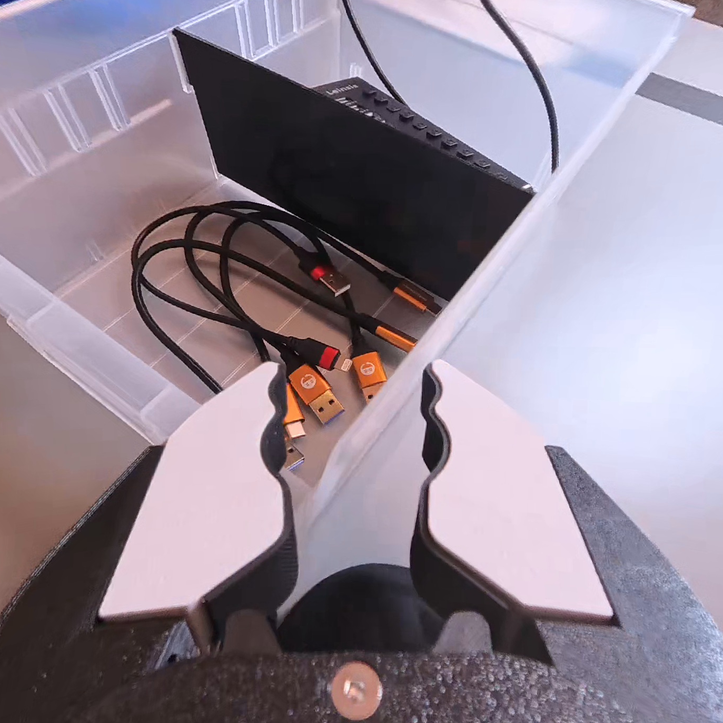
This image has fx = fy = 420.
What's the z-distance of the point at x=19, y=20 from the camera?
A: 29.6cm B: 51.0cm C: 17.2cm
C
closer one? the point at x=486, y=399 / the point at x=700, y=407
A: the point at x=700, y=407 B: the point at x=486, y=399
B
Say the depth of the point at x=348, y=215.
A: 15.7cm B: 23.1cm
B
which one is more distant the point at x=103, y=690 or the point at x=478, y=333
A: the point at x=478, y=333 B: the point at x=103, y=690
A
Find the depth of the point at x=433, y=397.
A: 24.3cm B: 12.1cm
B
